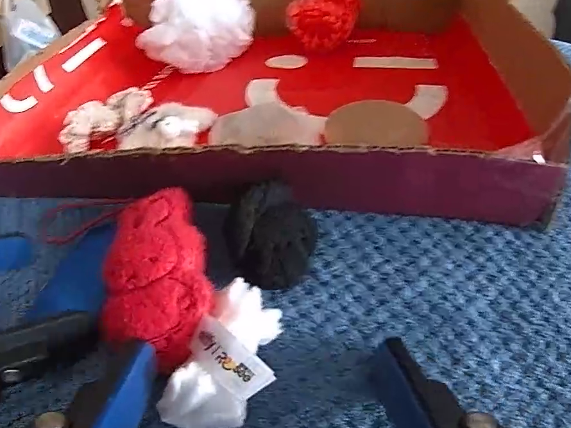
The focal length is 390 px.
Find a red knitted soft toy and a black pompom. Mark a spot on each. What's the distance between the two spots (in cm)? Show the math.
Red knitted soft toy: at (157, 276), depth ≈ 12.3 cm
Black pompom: at (272, 240), depth ≈ 13.6 cm
Offset in the image plane ≈ 3.9 cm
Depth offset = 13.6 - 12.3 = 1.3 cm
Distance = √(offset in the image plane² + depth offset²) = √(3.9² + 1.3²) = 4.1 cm
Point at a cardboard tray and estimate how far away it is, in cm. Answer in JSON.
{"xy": [261, 171], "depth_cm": 15.0}
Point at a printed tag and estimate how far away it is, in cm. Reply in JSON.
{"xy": [228, 369], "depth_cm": 10.5}
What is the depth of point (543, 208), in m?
0.13
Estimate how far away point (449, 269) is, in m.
0.14
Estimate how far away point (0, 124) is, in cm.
25.0
